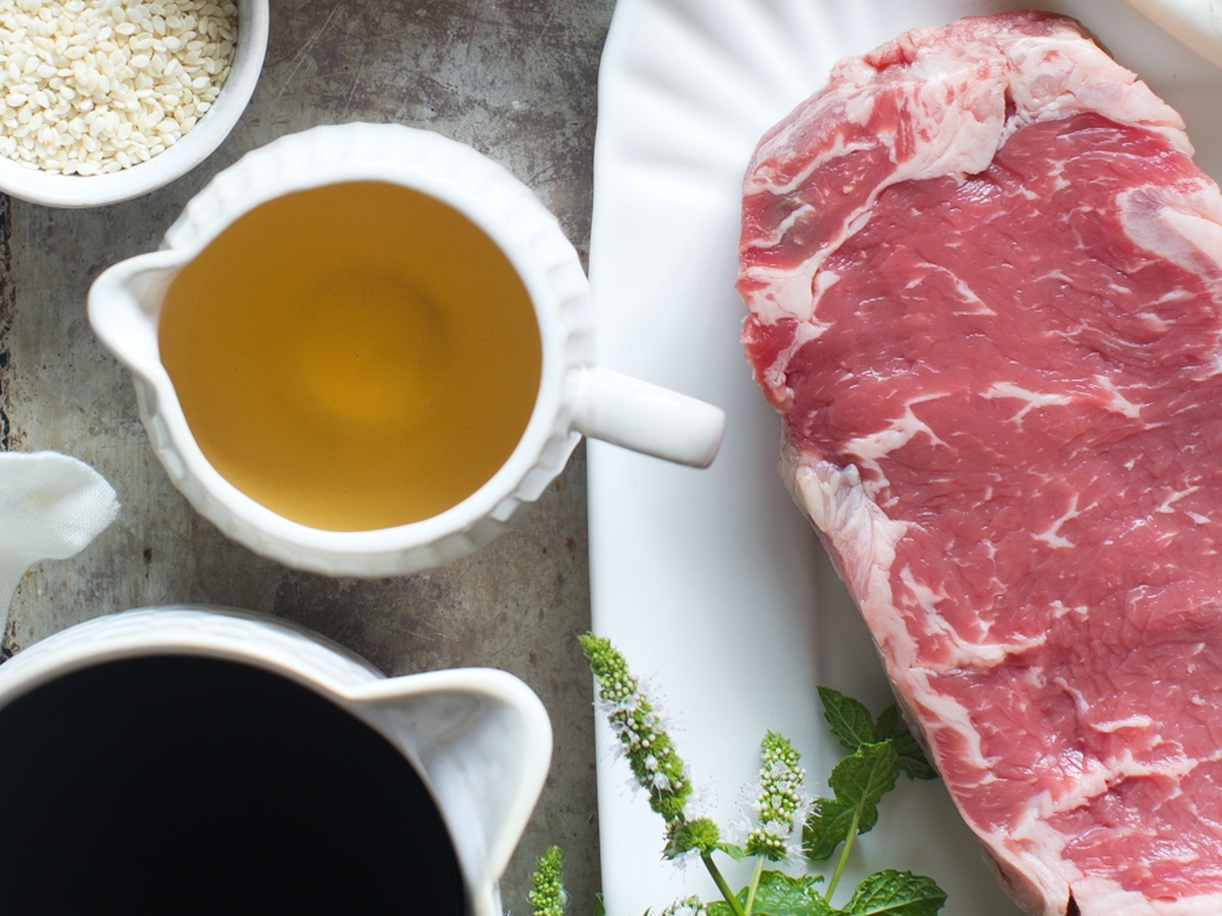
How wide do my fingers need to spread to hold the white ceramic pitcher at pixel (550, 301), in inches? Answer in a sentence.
To grasp the white ceramic pitcher at pixel (550, 301), the gripper must open about 3.2 inches.
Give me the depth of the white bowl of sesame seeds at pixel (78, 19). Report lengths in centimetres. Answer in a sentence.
The white bowl of sesame seeds at pixel (78, 19) appears at a camera distance of 37.0 centimetres.
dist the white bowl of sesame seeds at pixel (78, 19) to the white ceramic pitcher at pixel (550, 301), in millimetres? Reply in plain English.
Straight-line distance, the white bowl of sesame seeds at pixel (78, 19) to the white ceramic pitcher at pixel (550, 301): 107 millimetres.
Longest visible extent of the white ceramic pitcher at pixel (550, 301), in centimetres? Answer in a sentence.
At full length, the white ceramic pitcher at pixel (550, 301) measures close to 11.8 centimetres.
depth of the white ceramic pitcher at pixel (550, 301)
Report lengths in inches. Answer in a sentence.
In camera coordinates, the white ceramic pitcher at pixel (550, 301) has a depth of 13.9 inches.
